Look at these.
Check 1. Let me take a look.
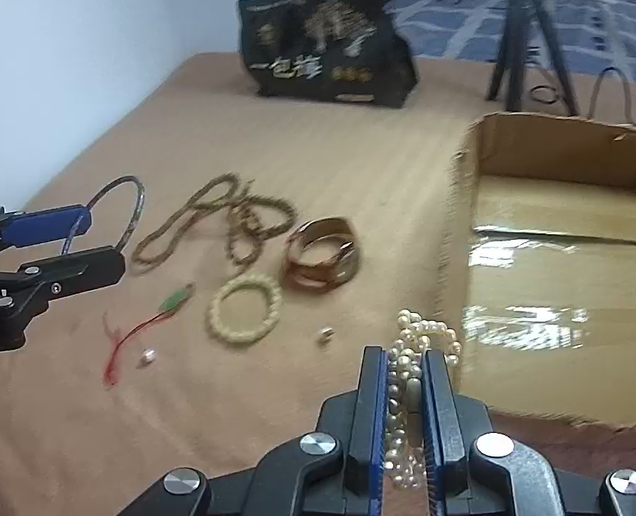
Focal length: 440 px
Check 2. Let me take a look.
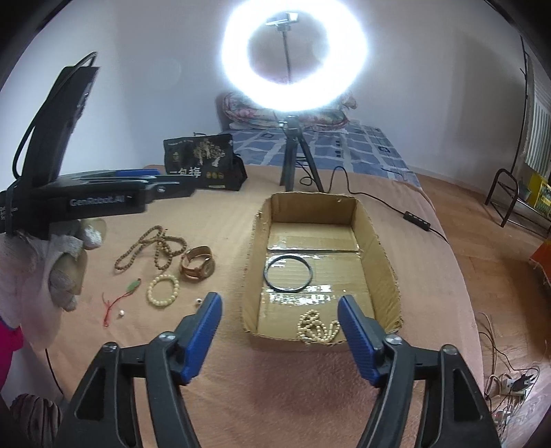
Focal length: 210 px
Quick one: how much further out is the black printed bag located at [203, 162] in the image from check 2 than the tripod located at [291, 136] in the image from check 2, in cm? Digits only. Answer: 10.7
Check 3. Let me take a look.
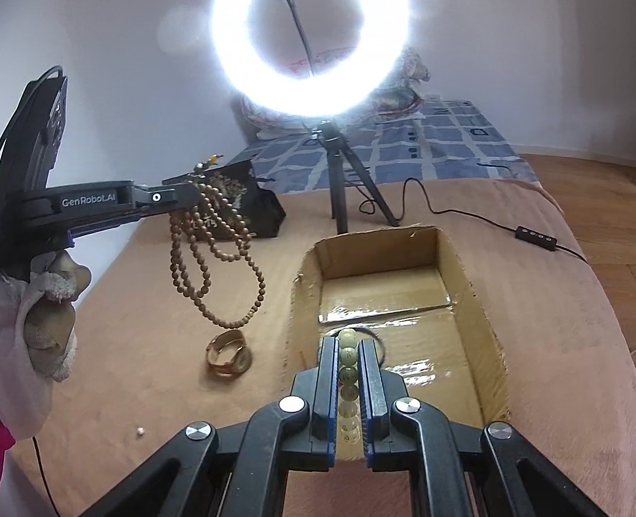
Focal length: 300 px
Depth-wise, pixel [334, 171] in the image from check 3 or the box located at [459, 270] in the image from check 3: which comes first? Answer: box located at [459, 270] in the image from check 3
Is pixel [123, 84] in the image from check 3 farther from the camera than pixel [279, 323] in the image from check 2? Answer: yes
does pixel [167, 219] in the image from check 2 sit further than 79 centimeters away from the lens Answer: no
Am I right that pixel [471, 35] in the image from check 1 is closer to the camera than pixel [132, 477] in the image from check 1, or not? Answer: no
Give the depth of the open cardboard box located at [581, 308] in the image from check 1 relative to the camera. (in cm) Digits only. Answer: 25.3
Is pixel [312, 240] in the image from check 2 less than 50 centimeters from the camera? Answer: yes
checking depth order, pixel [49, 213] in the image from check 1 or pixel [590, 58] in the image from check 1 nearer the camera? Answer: pixel [49, 213] in the image from check 1
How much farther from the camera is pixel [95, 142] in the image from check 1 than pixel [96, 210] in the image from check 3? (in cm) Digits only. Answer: 50.6
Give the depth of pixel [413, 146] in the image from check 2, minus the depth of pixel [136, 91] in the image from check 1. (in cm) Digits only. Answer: 63.7
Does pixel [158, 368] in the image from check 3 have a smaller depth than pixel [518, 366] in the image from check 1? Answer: no
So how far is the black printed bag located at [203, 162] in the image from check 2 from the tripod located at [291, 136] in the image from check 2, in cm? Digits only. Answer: 24.7
